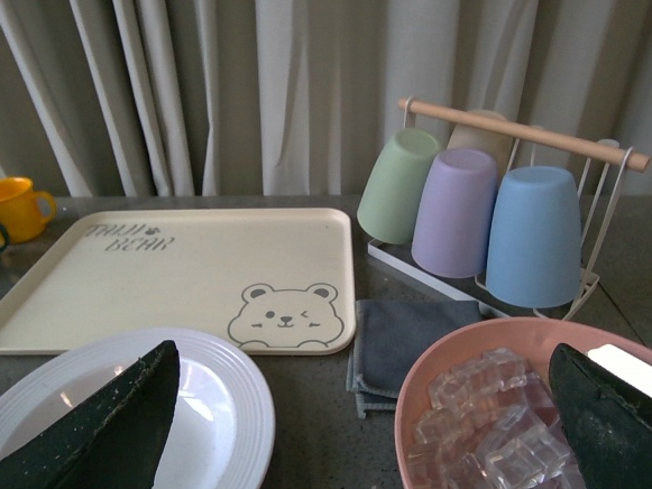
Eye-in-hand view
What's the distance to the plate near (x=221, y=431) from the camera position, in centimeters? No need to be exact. 33 centimetres
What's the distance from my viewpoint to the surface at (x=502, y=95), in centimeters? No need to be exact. 59 centimetres
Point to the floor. I can't spot any floor.
